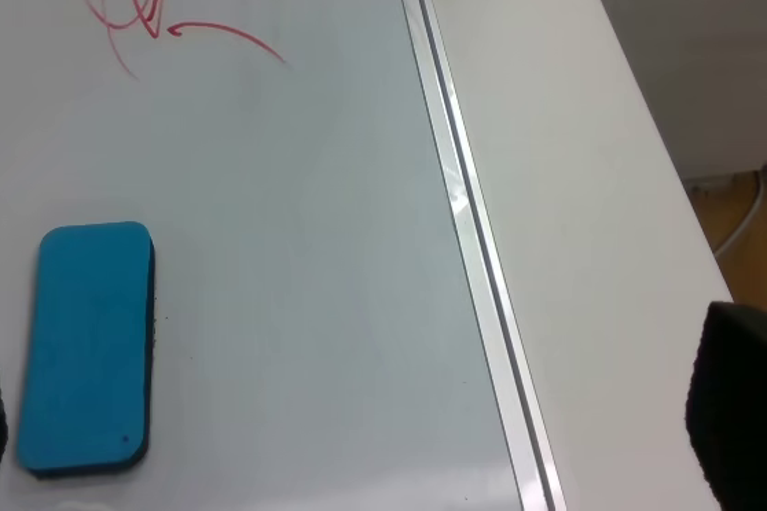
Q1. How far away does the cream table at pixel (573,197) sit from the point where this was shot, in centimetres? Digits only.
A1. 45.4

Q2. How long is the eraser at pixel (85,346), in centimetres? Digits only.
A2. 12.6

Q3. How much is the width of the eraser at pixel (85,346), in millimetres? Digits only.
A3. 56

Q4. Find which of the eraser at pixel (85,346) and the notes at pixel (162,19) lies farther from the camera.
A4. notes

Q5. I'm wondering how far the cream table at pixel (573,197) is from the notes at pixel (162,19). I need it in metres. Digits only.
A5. 0.274

